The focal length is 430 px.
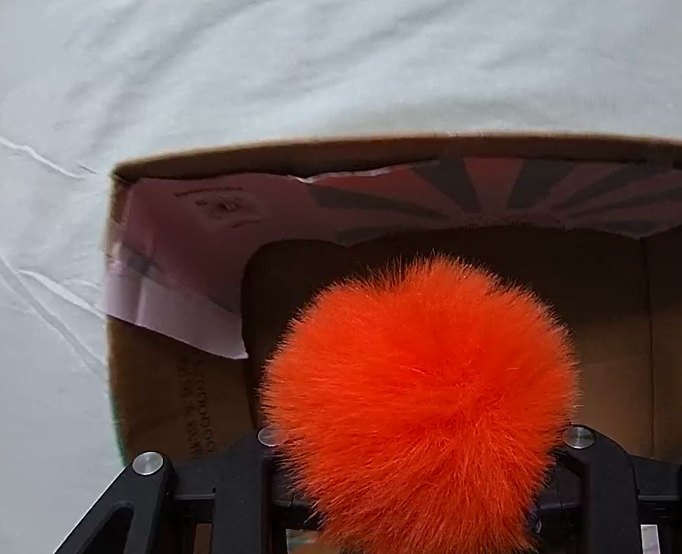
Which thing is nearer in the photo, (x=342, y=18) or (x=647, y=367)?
(x=647, y=367)

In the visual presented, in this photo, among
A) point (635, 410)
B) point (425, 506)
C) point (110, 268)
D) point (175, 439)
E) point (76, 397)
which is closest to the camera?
point (425, 506)

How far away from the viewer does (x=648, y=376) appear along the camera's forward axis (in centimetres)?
17.4

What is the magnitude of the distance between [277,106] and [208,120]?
0.042m

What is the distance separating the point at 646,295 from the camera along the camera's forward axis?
7.15 inches

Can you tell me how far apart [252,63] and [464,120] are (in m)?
0.130

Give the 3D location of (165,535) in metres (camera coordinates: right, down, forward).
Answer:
(-0.034, 0.046, 0.063)

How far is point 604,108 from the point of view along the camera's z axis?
0.654 ft

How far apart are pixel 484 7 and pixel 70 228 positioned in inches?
11.67

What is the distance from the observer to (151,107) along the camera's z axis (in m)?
0.236

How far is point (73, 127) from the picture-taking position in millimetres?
246

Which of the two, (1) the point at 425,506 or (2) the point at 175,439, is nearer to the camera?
(1) the point at 425,506

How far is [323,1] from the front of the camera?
0.762 ft

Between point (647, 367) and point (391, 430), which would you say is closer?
point (391, 430)

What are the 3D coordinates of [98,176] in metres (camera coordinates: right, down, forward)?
(-0.158, -0.060, 0.235)

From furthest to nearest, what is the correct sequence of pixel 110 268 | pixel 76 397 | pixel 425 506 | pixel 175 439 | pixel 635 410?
pixel 76 397 → pixel 635 410 → pixel 175 439 → pixel 110 268 → pixel 425 506

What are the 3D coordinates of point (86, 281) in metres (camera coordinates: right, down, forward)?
(-0.156, 0.004, 0.225)

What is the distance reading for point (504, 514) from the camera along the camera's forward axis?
5.9 centimetres

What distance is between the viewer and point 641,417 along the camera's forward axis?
17.2cm

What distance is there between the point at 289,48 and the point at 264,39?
0.020m

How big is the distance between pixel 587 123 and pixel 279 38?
0.625 feet

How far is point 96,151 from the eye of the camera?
239 mm

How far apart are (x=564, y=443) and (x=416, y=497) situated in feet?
0.109
